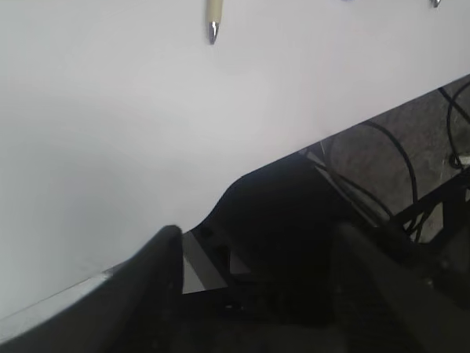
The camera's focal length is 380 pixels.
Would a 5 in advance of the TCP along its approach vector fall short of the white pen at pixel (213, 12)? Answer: yes
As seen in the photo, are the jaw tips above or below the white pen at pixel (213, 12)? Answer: below
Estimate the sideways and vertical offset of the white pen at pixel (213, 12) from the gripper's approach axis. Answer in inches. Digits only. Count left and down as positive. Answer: [1.3, -2.6]
